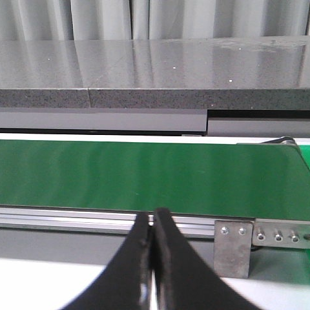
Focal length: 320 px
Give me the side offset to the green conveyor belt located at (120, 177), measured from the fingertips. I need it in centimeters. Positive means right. -3.6
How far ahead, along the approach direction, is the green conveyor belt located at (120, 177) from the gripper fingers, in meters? 0.228
